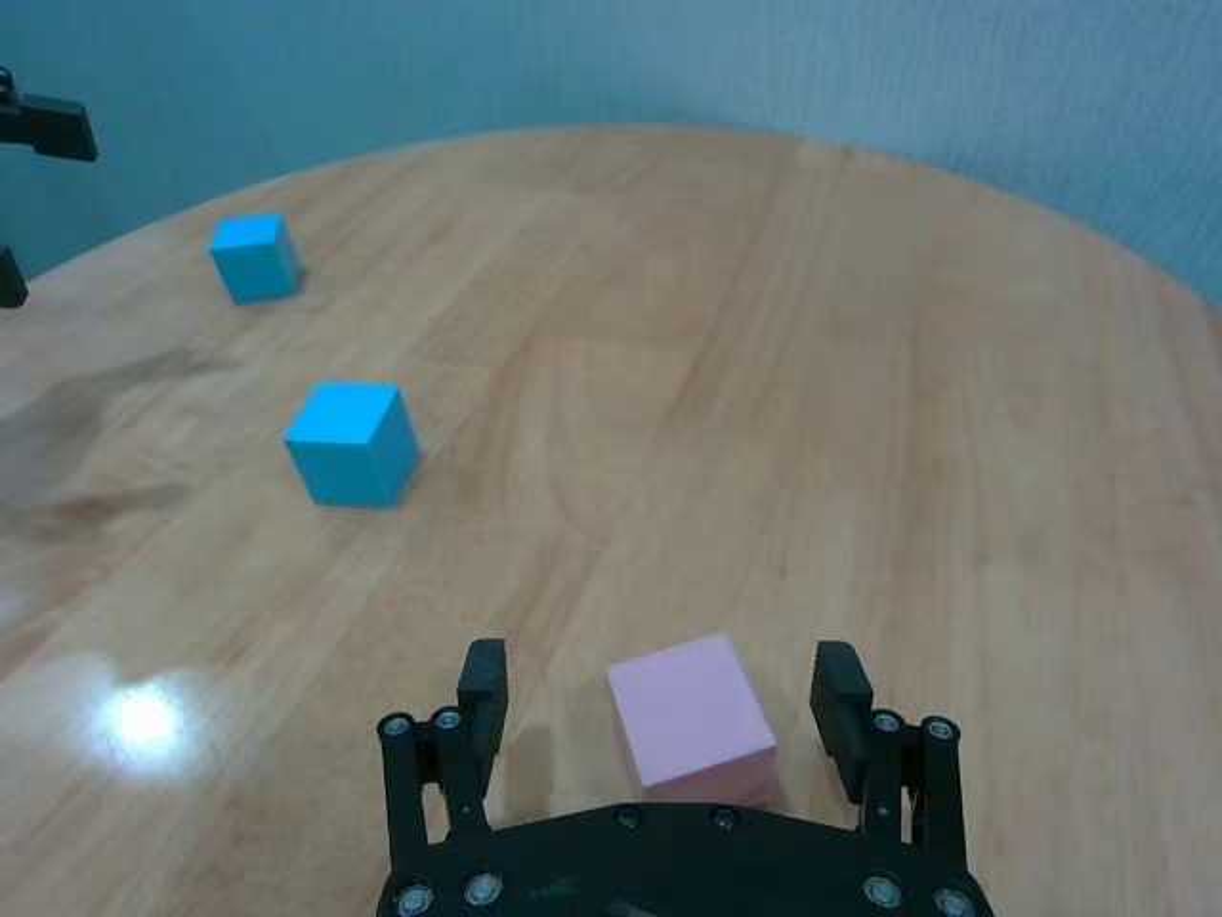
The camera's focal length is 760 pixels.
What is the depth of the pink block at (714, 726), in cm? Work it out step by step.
Actual size ≈ 3.0 cm
Edge pixels: (630, 752), (761, 712)
Apparent size = √((761 - 630)² + (752 - 712)²) = 137 px
Distance = focal length × actual size / apparent size = 760 × 3.0 / 137 = 16.6 cm
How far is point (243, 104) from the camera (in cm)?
80.2
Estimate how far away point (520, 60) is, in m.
0.563
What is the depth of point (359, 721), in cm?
20.3
